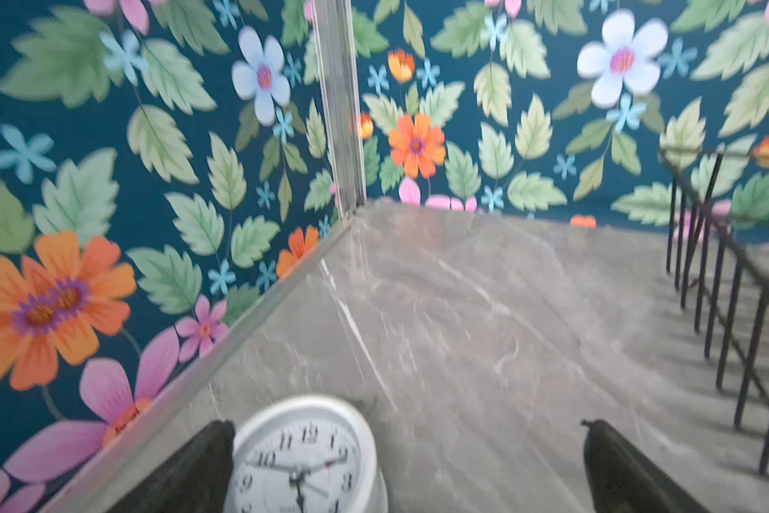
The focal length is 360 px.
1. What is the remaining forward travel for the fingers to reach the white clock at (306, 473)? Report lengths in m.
0.046 m.
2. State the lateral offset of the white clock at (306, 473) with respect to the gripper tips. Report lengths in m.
Left 0.048 m.
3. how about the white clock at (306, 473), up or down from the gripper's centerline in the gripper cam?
Down.
